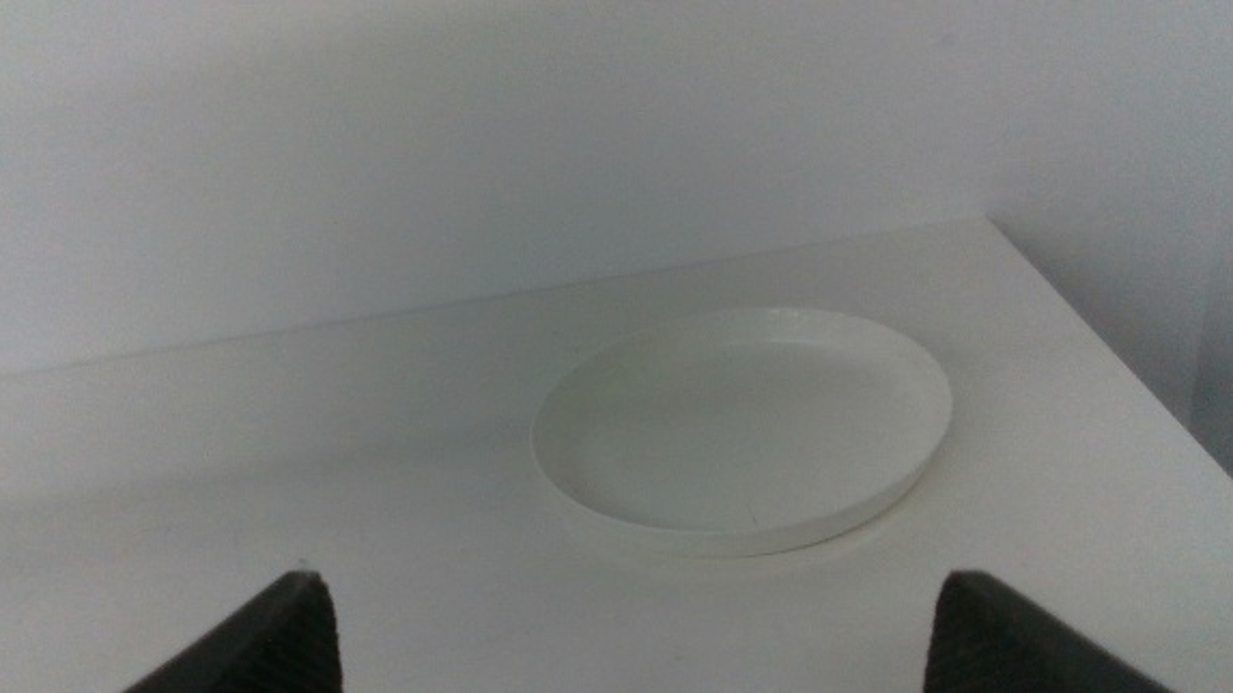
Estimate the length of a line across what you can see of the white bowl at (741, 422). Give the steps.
Physical size ~ 18.1 cm
Edge pixels: (532, 432), (947, 432)
Apparent size = 947 - 532 = 415 px
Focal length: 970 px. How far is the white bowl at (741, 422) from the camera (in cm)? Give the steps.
Depth = focal length * physical size / apparent size = 970 * 18.1 / 415 = 42.3 cm
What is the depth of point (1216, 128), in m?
0.575
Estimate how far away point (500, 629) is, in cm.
36.9
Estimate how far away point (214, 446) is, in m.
0.537
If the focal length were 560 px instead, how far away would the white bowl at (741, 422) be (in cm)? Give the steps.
Depth = focal length * physical size / apparent size = 560 * 18.1 / 415 = 24.4 cm
